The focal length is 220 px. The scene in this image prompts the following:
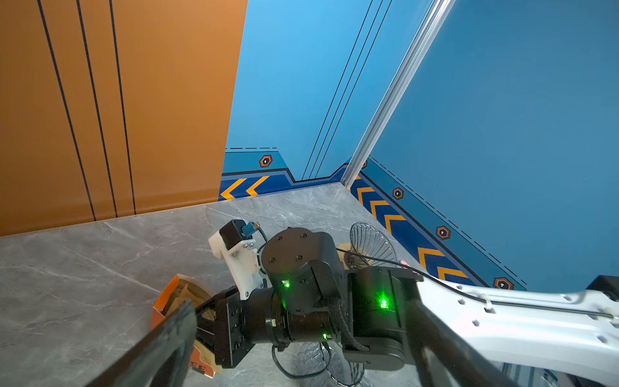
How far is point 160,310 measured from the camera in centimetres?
30.0

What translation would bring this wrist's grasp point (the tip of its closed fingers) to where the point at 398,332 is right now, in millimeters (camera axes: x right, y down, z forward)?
(90, 72, 105)

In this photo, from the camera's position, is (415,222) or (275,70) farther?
(415,222)

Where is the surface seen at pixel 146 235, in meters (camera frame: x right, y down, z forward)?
(-0.348, 0.097, 0.488)

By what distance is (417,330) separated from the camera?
8.7 centimetres

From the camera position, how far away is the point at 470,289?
0.231 meters

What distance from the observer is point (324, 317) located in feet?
0.733

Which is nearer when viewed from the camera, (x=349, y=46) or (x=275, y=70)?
(x=275, y=70)

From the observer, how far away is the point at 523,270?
0.606 metres

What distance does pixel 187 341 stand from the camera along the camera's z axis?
0.085m

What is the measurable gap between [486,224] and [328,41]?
0.679 metres

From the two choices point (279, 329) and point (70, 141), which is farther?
point (70, 141)

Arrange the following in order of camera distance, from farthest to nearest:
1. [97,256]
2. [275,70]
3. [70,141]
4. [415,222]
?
[415,222] → [275,70] → [97,256] → [70,141]

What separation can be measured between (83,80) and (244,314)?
1.389 feet

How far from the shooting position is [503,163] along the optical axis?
61.4cm

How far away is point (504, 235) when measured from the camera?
24.74 inches

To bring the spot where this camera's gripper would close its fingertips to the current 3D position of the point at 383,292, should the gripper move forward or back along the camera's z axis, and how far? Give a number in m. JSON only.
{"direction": "forward", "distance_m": 0.132}

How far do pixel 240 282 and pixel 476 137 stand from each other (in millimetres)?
761

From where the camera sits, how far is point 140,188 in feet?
1.667

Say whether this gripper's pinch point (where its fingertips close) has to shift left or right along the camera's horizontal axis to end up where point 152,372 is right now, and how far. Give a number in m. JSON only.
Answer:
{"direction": "left", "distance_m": 0.043}

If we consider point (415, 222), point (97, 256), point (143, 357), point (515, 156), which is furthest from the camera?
point (415, 222)

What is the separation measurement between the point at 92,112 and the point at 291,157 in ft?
1.610

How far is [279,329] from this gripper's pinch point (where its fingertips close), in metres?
0.175

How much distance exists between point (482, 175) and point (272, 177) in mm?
652

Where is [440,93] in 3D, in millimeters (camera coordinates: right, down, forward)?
(458, -296, 711)

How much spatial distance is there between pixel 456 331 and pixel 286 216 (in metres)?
0.529

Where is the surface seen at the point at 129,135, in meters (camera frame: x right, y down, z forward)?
(-0.342, -0.100, 0.431)
